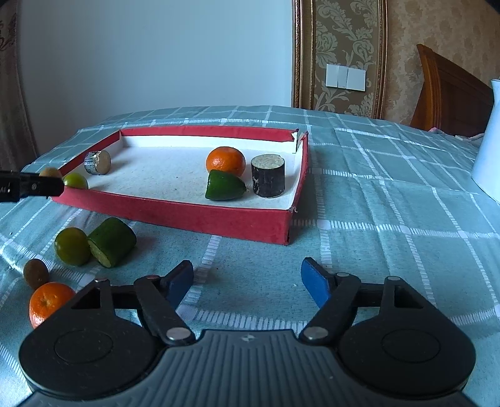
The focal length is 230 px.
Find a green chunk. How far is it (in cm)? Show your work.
Position in the image: (224, 185)
Opposite edges: (207, 183), (246, 190)
Span in pixels = sqrt((246 - 207)^2 + (190 - 183)^2) = 40 px
Actual span: about 3.9 cm
Depth = focal length * actual span / span in pixels = 230 * 3.9 / 40 = 22.4 cm
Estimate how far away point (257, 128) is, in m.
0.323
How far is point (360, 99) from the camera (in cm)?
78.4
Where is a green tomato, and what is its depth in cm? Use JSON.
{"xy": [73, 180], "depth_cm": 22.6}
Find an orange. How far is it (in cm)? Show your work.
Position in the image: (222, 158)
Opposite edges: (207, 157), (245, 163)
Span in pixels = sqrt((245 - 207)^2 + (163 - 157)^2) = 38 px
Actual span: about 4.3 cm
Depth = focal length * actual span / span in pixels = 230 * 4.3 / 38 = 26.0 cm
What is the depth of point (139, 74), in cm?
73.1
